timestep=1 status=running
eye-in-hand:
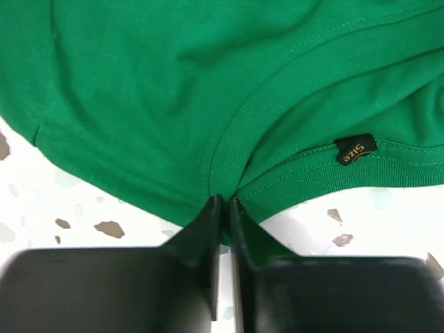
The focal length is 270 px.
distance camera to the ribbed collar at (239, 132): 5in
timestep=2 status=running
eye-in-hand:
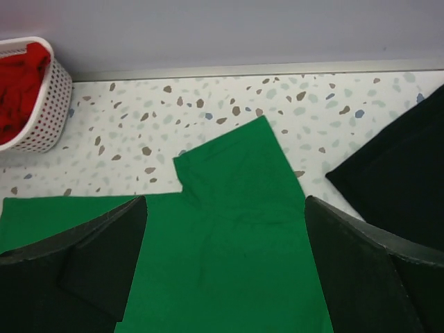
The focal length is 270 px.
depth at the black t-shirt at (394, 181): 14in
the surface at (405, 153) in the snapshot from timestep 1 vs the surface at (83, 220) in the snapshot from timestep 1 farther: the surface at (83, 220) in the snapshot from timestep 1
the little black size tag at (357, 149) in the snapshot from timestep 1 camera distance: 5in
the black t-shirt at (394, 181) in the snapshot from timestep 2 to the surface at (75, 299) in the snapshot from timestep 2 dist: 15in
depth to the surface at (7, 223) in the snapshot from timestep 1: 7in
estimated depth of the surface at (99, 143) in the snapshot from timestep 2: 21in
